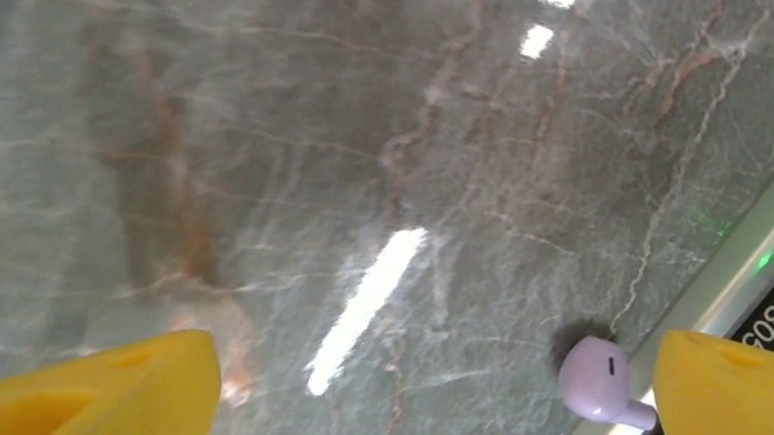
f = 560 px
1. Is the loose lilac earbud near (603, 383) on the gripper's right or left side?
Looks like right.
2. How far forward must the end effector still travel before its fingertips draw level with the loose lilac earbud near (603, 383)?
Approximately 1.2 centimeters.
